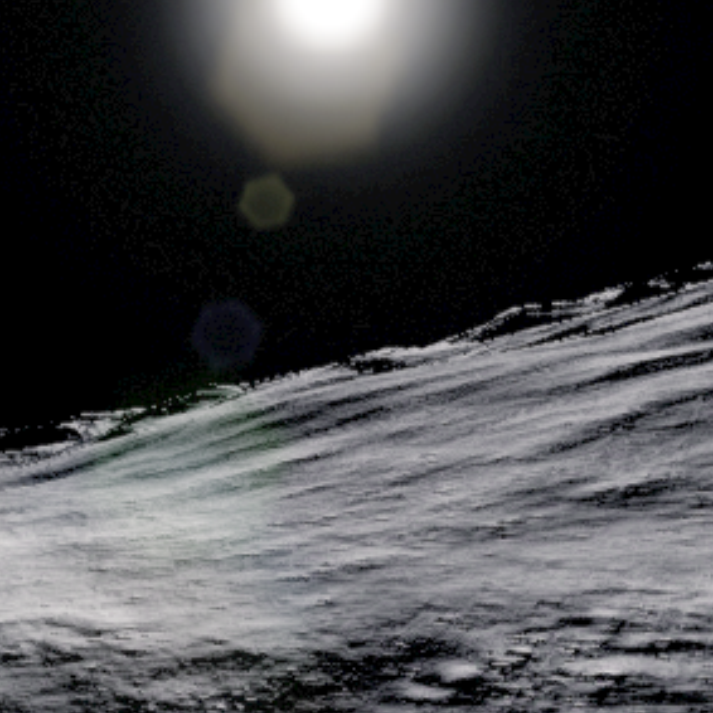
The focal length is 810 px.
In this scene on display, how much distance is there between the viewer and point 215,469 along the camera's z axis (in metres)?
79.3

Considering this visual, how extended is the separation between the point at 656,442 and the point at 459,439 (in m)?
17.9

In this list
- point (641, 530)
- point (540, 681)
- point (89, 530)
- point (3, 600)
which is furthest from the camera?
point (89, 530)

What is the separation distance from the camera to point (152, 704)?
22491 millimetres

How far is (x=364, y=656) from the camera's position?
77.7ft

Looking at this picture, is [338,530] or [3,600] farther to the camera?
[338,530]

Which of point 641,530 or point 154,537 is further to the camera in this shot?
point 154,537

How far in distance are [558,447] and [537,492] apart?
10.0 meters

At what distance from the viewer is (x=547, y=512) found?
34.6m

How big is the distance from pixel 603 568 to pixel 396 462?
3029 cm

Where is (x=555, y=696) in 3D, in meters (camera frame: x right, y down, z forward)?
(4.13, 7.37, 19.54)

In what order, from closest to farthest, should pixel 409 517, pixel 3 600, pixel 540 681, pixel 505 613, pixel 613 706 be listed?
1. pixel 613 706
2. pixel 540 681
3. pixel 505 613
4. pixel 3 600
5. pixel 409 517

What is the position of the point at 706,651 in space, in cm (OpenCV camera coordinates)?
(756, 645, 2021)

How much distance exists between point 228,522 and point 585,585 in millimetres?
25479

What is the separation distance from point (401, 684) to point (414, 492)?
23.0 metres

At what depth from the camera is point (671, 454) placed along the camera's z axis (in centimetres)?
4078

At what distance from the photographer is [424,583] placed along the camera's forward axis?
28.7 meters

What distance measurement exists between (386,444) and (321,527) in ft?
89.3

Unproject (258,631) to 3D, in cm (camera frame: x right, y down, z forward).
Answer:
(-340, 873, 2689)

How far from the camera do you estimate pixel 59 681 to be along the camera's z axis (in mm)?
24665

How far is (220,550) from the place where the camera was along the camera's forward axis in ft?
128

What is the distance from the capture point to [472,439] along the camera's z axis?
191 ft

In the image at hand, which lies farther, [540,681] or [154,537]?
[154,537]
